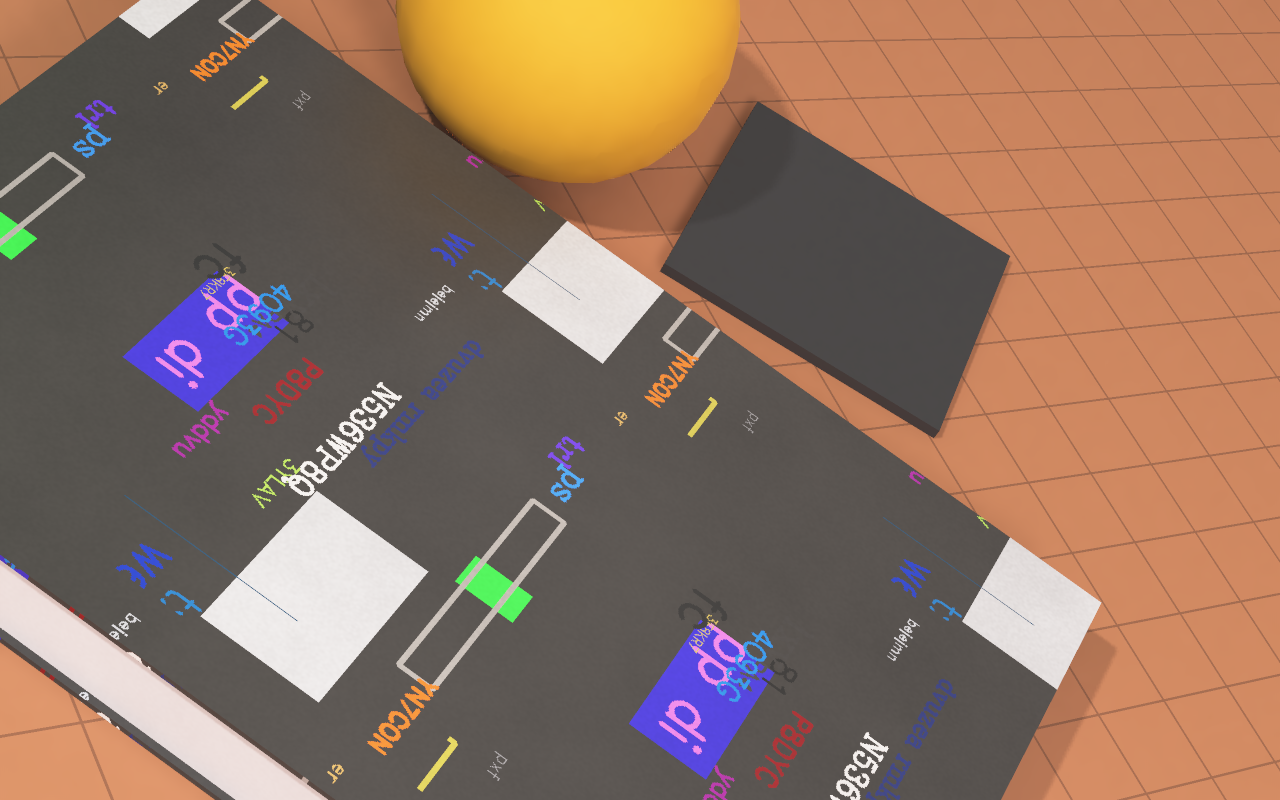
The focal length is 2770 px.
What is the direct line distance between the tile located at (840, 268) and the spot at (421, 503) (centimetres)? Just the number.
Answer:
14.0
What is the direct line distance between the spot at (165, 52) and the spot at (95, 246) (centimetres)? Just the number.
Answer:
5.3
What is the direct line distance between the spot at (966, 280) and the spot at (77, 499) (centimetres)? Just the number.
Answer:
22.0
What is the direct line distance between the spot at (663, 371) and the spot at (711, 269) (centimetres)? Just the number.
Answer:
5.2
